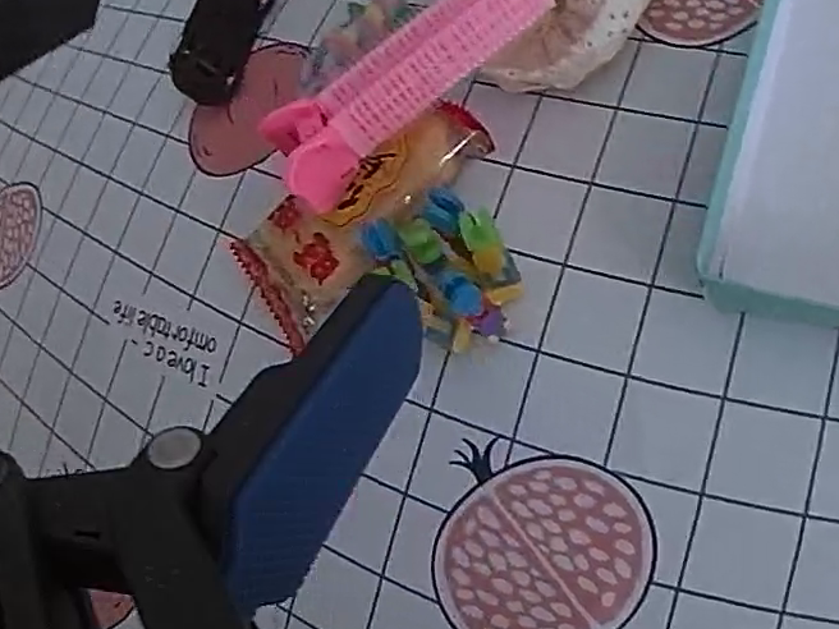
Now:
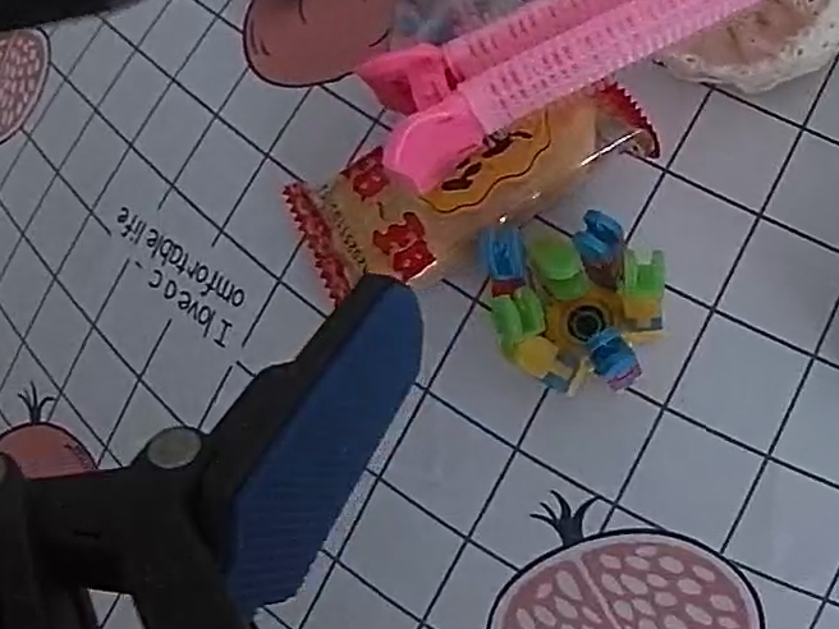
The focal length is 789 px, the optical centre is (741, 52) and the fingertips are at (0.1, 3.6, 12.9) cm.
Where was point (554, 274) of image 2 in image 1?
[411, 242]
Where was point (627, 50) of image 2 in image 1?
[446, 70]
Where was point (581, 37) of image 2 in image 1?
[408, 66]
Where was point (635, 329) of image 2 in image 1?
[494, 285]
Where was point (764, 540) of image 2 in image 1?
[638, 448]
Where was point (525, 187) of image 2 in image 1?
[397, 194]
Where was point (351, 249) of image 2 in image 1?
[282, 274]
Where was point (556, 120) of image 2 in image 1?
[413, 139]
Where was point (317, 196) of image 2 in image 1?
[252, 242]
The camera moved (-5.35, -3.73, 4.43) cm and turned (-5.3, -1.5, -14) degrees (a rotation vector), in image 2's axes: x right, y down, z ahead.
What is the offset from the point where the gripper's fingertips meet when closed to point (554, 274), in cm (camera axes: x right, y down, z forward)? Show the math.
Same point in image 1: (411, 242)
Lens distortion: significant, but it mostly cancels in the depth
Without the rotation = (411, 242) rotated by (5.3, 1.5, 14) degrees = (413, 85)
Parallax in y = 85 - 274 = -189 px
Pixels from centre = 85 - 52 = 33 px
Depth = (focal length * move down - pixels from centre * move ahead) / parallax = (789 * (-3.73) - 33 * 4.43) / (-189) = (-2942.97 - 146.19) / (-189) = -3089.16 / (-189) = 16.3 cm
Right of the camera ~ -4.1 cm
Down from the camera ~ 4.8 cm
Offset = (right, down, depth) - fingertips = (-4.1, 4.8, 16.3) - (0.1, 3.6, 12.9) = (-4.2, 1.2, 3.4) cm
Between the fingers? no
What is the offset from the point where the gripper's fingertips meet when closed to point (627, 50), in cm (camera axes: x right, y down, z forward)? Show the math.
Same point in image 1: (446, 70)
Lens distortion: too large to triangulate
Estimated depth ~ 18.8 cm
Right of the camera = (x - centre x) * depth / focal length = (627 - 741) * 18.8 / 789 = -2.7 cm
Down from the camera = (y - centre y) * depth / focal length = (50 - 52) * 18.8 / 789 = 0.0 cm
Offset = (right, down, depth) - fingertips = (-2.7, 0.0, 18.8) - (0.1, 3.6, 12.9) = (-2.8, -3.6, 5.9) cm
Between the fingers? no
